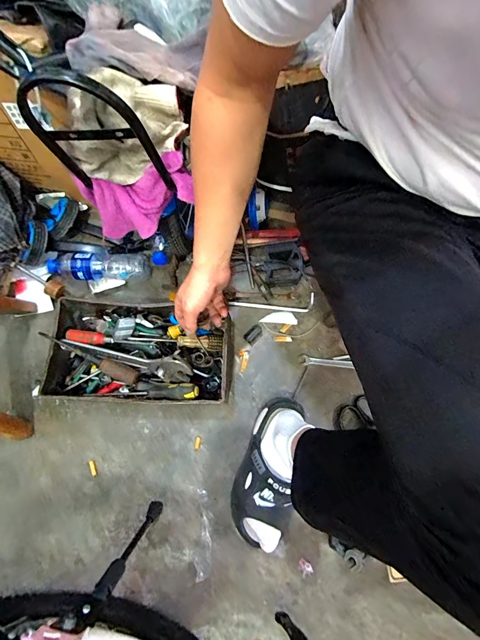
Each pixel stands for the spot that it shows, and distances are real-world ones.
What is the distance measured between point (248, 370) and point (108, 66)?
1.910 ft

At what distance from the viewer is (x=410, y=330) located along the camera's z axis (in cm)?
26.6

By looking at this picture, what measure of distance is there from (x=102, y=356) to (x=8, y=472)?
0.336 m

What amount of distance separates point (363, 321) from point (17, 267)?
0.812m

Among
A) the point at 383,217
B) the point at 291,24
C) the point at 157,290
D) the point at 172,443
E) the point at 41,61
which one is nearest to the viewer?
the point at 291,24

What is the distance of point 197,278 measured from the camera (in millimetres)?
491

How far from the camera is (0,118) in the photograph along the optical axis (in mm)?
610

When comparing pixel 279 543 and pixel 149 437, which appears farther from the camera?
pixel 149 437

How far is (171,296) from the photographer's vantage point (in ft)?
2.567

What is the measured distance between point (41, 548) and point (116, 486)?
0.187 m

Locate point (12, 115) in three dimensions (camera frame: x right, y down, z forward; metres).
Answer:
(-0.421, -0.378, 0.600)

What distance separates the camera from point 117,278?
2.594ft

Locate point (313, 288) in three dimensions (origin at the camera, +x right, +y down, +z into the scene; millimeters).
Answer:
(175, -75, 774)

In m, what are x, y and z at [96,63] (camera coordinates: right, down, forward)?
(-0.191, -0.341, 0.433)

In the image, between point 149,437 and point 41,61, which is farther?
point 149,437

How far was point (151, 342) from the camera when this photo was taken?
680 mm

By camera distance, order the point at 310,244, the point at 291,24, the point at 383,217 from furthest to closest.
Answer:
the point at 310,244
the point at 383,217
the point at 291,24

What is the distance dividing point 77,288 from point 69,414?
0.307 m

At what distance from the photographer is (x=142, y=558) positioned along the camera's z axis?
0.639 meters

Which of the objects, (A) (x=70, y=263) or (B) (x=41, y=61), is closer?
(B) (x=41, y=61)

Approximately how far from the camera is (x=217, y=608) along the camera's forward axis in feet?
2.031

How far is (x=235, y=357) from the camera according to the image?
2.451 feet

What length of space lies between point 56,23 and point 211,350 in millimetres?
600
